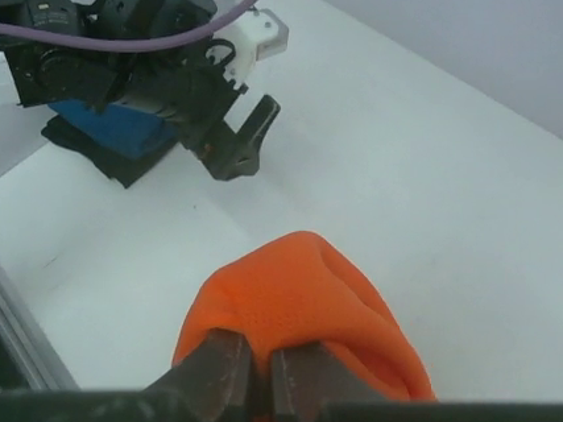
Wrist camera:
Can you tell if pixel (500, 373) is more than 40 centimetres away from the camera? Yes
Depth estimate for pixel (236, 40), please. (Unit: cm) 48.5 centimetres
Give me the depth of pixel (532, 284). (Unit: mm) 627 millimetres
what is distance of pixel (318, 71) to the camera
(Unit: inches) 34.1 inches
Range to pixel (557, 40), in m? 0.645 metres
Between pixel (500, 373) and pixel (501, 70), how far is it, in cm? 41.6 centimetres
